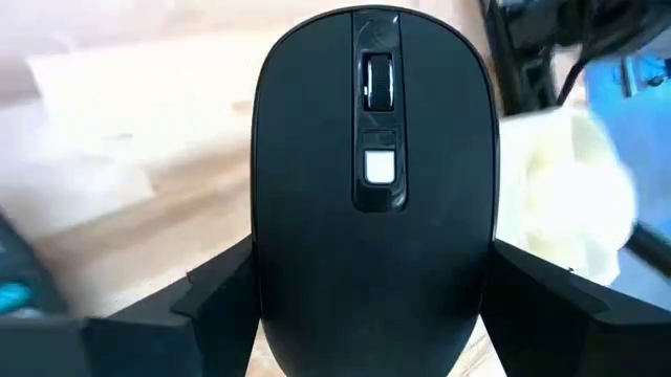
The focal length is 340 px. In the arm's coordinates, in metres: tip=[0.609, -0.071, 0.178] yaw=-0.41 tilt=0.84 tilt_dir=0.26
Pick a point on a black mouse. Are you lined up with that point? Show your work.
Black mouse: at (372, 178)
Where the gripper would land, going straight down: (369, 250)
Error right in the image ≈ -0.020 m
Error up in the image ≈ 0.018 m
Image right, in the arm's axes = (cos(yaw), sin(yaw)) = (cos(-0.41), sin(-0.41)) = (0.917, -0.399)
Image up, in the arm's axes = (-sin(yaw), cos(yaw)) = (0.399, 0.917)
Move = error right · image right + error up · image up = -0.020 · (0.917, -0.399) + 0.018 · (0.399, 0.917) = (-0.011, 0.024) m
Target = tip + move = (0.609, -0.071) + (-0.011, 0.024) = (0.598, -0.047) m
Length of the move = √((-0.011)² + 0.024²) = 0.026 m
Lined up (within 0.02 m)? 0.026 ≥ 0.02, so no
